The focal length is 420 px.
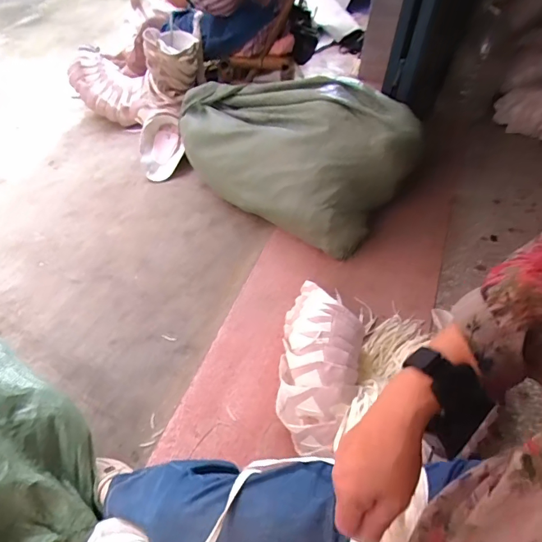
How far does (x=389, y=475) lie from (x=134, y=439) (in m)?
0.744

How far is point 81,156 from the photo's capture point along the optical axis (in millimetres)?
1693

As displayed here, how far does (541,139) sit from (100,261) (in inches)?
66.84

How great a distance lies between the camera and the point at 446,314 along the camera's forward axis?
1053 millimetres

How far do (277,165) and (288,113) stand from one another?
17.3 cm

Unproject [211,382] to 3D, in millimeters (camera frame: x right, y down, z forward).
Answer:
(-139, 262, 987)

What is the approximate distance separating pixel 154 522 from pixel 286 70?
1.696m

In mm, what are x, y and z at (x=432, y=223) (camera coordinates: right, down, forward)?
(513, -152, 1334)

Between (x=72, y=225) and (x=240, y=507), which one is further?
(x=72, y=225)

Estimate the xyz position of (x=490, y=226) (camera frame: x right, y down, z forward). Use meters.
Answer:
(0.710, -0.143, 1.363)

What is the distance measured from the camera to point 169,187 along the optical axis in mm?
1518

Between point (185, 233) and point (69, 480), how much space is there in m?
0.779

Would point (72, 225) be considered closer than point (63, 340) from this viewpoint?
No

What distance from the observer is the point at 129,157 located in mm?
1636

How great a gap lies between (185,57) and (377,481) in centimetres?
151.8

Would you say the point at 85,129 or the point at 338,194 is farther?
the point at 85,129

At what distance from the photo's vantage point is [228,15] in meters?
1.426

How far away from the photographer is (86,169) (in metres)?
1.636

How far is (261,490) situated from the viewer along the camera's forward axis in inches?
17.35

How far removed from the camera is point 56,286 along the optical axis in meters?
1.232

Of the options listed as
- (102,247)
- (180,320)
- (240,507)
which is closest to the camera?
(240,507)

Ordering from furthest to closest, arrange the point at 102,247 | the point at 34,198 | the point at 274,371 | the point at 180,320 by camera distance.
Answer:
the point at 34,198 → the point at 102,247 → the point at 180,320 → the point at 274,371

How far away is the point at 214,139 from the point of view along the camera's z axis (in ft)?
4.230
